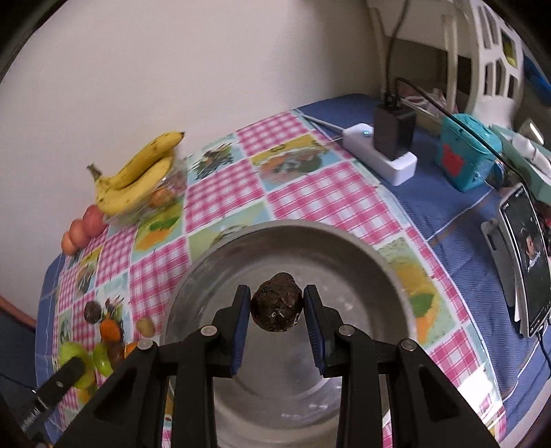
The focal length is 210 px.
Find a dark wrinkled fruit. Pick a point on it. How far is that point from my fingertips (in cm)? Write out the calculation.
Where the fingertips would meet: at (276, 295), depth ≈ 12.9 cm
Dark wrinkled fruit: at (276, 307), depth ≈ 10.5 cm
Ahead = object depth - fingertip depth = 10.5 - 12.9 = -2.4 cm
Right of the fingertips ≈ 0.0 cm
Down from the fingertips ≈ 0.0 cm
Distance = √(ahead² + right² + down²) = √((-2.4)² + 0.0² + 0.0²) = 2.4 cm
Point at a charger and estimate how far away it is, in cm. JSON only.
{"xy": [385, 148], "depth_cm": 22.0}
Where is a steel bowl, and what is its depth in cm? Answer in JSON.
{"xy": [240, 255], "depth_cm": 22.3}
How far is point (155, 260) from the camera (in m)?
0.271
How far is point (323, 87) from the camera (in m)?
0.389
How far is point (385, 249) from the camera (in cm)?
19.6
